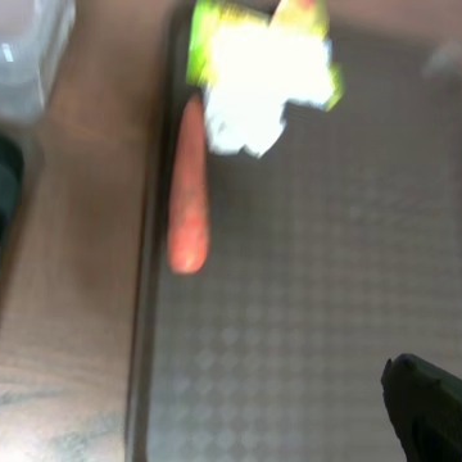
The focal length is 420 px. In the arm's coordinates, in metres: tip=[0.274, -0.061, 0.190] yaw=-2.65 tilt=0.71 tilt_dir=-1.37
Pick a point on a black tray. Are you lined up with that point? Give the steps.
Black tray: pixel (338, 284)
Spot straight below the gripper: (116, 341)
Error right in the image ≈ 0.175 m
Error up in the image ≈ 0.045 m
Image right, in the arm's axes = (cos(yaw), sin(yaw)) = (cos(-2.65), sin(-2.65)) = (-0.882, -0.472)
Image up, in the arm's axes = (-sin(yaw), cos(yaw)) = (0.472, -0.882)
Move = error right × image right + error up × image up = 0.175 × (-0.882, -0.472) + 0.045 × (0.472, -0.882) = (-0.133, -0.122) m
Goal = tip + move = (0.274, -0.061) + (-0.133, -0.122) = (0.141, -0.183) m
Distance to move = √((-0.133)² + (-0.122)²) = 0.180 m
Lined up (within 0.02 m)? 0.180 ≥ 0.02, so no
